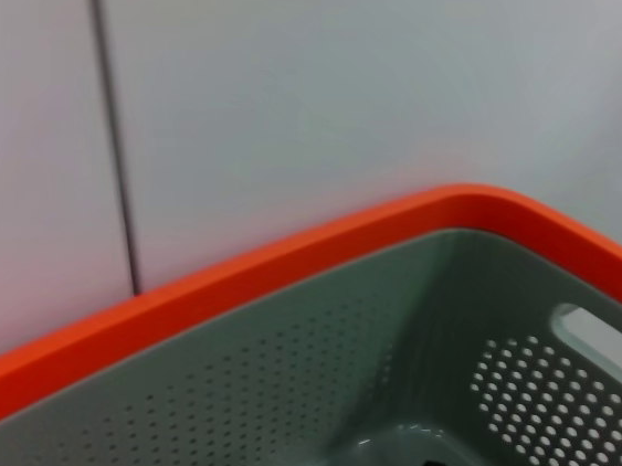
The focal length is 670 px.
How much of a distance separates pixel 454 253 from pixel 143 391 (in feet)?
0.601

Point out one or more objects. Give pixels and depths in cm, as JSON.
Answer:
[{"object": "pale panelled wall", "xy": [355, 78], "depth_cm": 29.4}]

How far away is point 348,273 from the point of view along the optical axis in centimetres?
34.0

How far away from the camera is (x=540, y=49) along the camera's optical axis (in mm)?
353

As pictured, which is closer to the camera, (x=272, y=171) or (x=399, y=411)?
(x=272, y=171)

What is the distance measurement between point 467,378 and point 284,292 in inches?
6.42

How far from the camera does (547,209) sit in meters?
0.348

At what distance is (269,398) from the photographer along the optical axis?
0.361m

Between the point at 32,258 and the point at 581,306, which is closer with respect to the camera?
the point at 32,258

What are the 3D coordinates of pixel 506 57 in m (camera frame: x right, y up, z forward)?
(0.098, 0.088, 0.342)

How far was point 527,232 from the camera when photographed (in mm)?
353

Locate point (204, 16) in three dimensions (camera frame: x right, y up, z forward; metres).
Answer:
(-0.037, 0.075, 0.237)

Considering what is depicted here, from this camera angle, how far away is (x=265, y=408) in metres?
0.365

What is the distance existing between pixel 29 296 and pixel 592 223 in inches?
16.04

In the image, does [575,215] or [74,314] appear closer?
[74,314]

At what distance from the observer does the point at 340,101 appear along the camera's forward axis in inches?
11.67

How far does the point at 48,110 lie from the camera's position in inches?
8.89

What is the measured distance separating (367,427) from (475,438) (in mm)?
71
